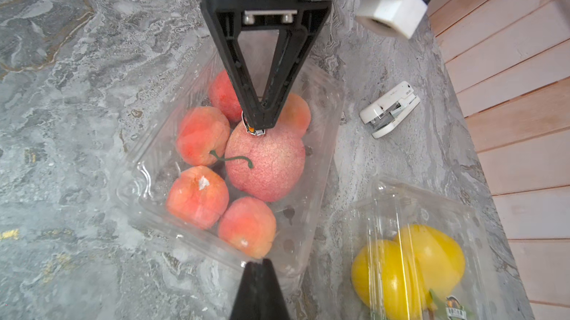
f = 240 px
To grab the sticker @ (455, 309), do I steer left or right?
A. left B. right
B
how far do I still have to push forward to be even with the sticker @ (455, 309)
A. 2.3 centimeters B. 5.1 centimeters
B
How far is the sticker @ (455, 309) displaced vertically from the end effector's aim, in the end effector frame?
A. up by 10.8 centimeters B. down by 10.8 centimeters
B
